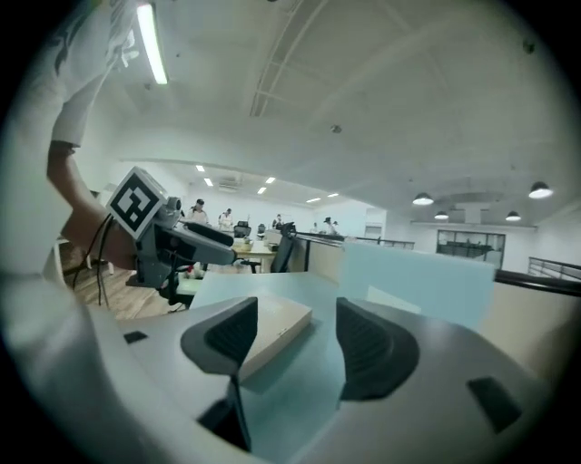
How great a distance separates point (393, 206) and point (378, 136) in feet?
9.223

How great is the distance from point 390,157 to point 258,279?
4.319 m

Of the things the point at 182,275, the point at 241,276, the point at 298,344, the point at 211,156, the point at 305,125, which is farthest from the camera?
the point at 305,125

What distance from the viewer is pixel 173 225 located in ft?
0.508

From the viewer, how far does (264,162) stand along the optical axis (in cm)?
259.2

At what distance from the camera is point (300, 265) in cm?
130.6

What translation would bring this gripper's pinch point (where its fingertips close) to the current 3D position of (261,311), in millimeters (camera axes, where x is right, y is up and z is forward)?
(-108, -216, 294)

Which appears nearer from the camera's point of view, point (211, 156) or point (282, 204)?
point (211, 156)

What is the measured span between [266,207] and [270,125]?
12.437 feet

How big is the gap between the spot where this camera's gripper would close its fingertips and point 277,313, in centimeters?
37.2

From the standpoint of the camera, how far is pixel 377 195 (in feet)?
13.013

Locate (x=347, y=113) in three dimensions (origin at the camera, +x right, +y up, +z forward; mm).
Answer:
(1029, 2380, 2210)

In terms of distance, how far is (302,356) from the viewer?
0.288 m

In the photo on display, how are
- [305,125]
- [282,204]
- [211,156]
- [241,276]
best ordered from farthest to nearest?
1. [282,204]
2. [305,125]
3. [211,156]
4. [241,276]

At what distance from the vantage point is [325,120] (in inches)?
97.84

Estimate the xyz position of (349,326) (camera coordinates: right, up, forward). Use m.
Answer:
(0.032, -0.059, 0.070)

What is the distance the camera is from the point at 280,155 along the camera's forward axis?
8.818 feet

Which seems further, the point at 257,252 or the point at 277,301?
the point at 257,252

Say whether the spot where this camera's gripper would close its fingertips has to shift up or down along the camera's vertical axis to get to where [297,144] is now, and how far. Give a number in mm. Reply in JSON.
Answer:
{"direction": "up", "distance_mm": 1960}

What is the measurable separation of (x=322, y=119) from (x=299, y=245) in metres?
2.849

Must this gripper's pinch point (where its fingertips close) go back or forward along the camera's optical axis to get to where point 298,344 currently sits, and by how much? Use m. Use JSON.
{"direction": "forward", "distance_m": 0.224}

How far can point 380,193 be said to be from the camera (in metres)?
3.989

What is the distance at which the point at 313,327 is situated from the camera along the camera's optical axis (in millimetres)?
417

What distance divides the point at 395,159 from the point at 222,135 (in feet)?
14.115

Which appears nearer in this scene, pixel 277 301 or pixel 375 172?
pixel 277 301

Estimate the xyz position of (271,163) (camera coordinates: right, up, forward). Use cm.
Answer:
(-52.3, 137.5, 265.5)
